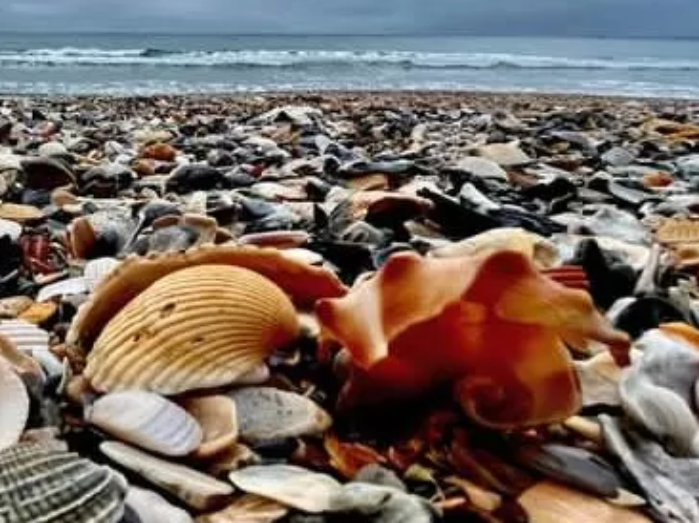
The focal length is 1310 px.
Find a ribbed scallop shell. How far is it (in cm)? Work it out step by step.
Position in the image: (193, 331)
Edges: (86, 367), (289, 300)
Apparent size = sqrt((289 - 86)^2 + (367 - 300)^2) = 214 px
Actual size: about 5.4 cm
Distance from the camera = focal length * actual size / apparent size = 1310 * 5.4 / 214 = 33.1 cm
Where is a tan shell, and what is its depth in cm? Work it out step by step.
Position in the image: (172, 262)
Edges: (79, 310), (335, 273)
Apparent size = sqrt((335 - 79)^2 + (310 - 273)^2) = 259 px
Actual size: about 7.2 cm
Distance from the camera = focal length * actual size / apparent size = 1310 * 7.2 / 259 = 36.4 cm
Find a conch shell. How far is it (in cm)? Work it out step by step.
Position in the image: (466, 336)
Edges: (321, 321), (627, 352)
Apparent size = sqrt((627 - 321)^2 + (352 - 321)^2) = 308 px
Actual size: about 7.1 cm
Distance from the camera = focal length * actual size / apparent size = 1310 * 7.1 / 308 = 30.2 cm
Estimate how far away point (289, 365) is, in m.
0.345
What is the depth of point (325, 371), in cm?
34.0
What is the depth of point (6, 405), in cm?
31.2
